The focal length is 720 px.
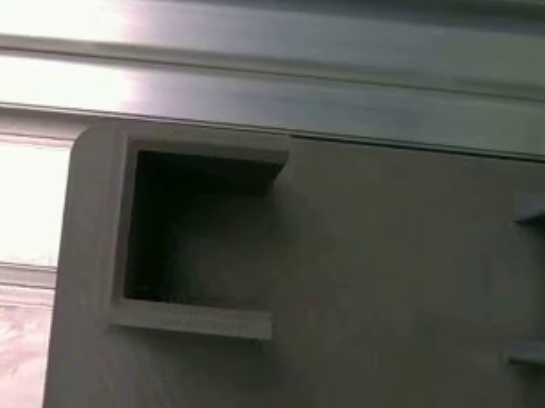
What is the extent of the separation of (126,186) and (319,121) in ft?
0.219

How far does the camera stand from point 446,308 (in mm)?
175

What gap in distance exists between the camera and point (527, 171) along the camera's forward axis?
0.182 metres

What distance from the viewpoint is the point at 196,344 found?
0.166 metres

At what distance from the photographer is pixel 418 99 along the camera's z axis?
0.616ft

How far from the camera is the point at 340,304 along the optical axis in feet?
0.564

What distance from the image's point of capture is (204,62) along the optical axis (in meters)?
0.184

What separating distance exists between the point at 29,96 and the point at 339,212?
0.082 m

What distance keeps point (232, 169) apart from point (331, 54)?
0.180 ft

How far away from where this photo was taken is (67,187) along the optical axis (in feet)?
0.554

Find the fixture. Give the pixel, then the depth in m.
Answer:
(412, 286), 0.175 m

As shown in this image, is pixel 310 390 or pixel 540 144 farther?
pixel 540 144

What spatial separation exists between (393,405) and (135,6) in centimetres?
11.7

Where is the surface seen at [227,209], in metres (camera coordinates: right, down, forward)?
(-0.011, 0.001, 0.172)

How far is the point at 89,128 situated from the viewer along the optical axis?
17.2cm

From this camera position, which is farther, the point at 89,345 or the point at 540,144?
the point at 540,144

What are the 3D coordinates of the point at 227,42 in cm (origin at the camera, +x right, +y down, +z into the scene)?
(-1.2, -4.0, 18.5)
